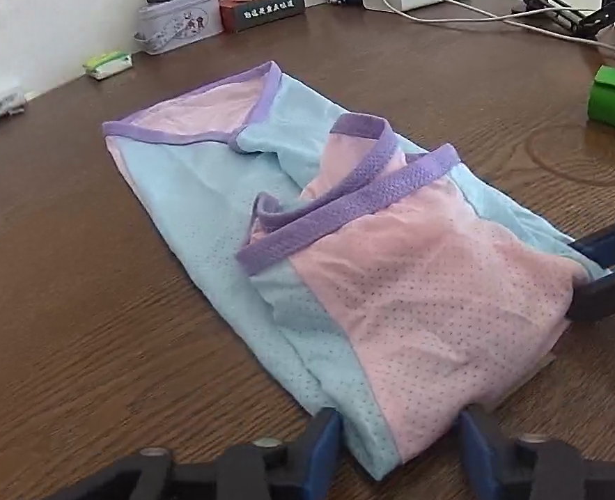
Question: Need to know how much deeper the spot at (265, 12) is than the spot at (153, 353). Use cm.
Answer: 42.1 centimetres.

Question: Distance of the spot at (452, 465) from the lens? Use cm.
Answer: 15.3 centimetres.

Question: Is the spot at (507, 91) out past 20 centimetres from the camera?
Answer: Yep.

